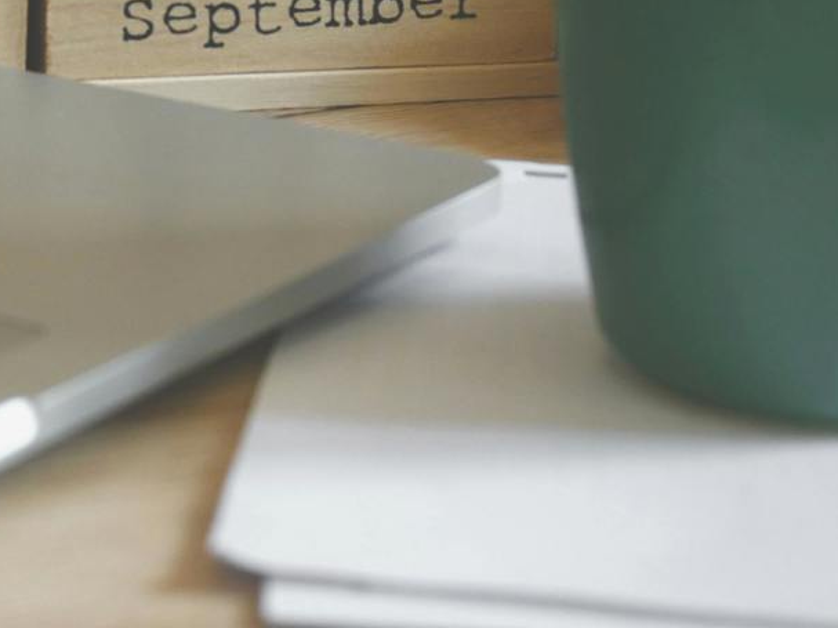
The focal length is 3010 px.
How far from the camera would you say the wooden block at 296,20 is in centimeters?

The wooden block at 296,20 sits about 61.1 centimeters away.

